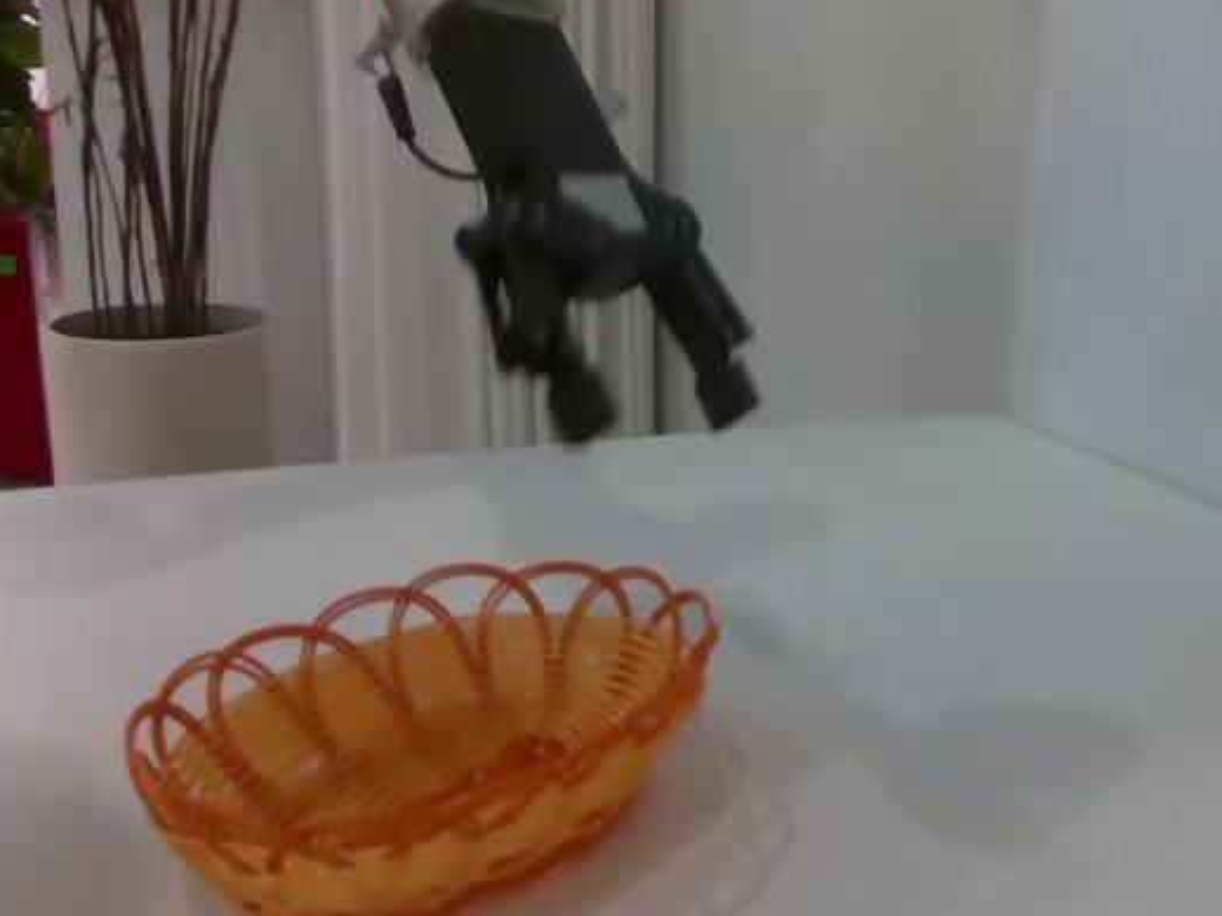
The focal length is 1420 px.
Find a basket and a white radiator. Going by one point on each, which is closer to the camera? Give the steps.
Basket: pixel (417, 761), depth ≈ 41.0 cm
White radiator: pixel (392, 227), depth ≈ 177.7 cm
Comparison: 41.0 < 177.7
Closer to the camera: basket
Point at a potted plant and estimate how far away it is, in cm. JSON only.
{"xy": [140, 182], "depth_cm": 198.2}
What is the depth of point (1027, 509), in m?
0.663
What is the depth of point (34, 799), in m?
0.399
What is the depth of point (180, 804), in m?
0.319
